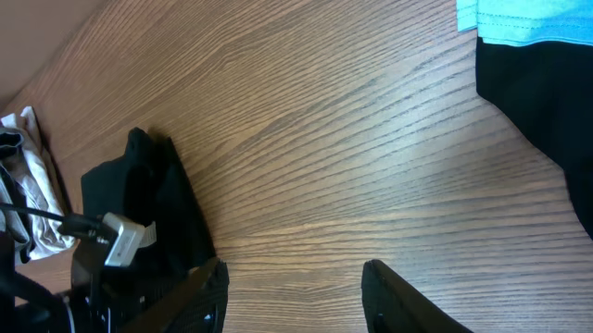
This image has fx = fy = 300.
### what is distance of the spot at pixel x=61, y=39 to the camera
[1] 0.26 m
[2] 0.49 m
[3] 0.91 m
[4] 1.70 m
2

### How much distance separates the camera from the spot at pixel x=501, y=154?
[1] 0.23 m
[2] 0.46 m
1

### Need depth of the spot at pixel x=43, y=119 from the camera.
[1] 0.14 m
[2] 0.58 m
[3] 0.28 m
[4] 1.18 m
2

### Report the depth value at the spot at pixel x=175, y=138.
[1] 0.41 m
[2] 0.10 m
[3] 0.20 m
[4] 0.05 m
1

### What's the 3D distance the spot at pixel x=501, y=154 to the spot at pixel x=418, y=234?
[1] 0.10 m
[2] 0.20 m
1

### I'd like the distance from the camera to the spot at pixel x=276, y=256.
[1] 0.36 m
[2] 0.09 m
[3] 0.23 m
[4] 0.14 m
1

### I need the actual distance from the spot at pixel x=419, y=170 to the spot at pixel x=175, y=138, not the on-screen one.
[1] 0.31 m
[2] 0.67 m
1

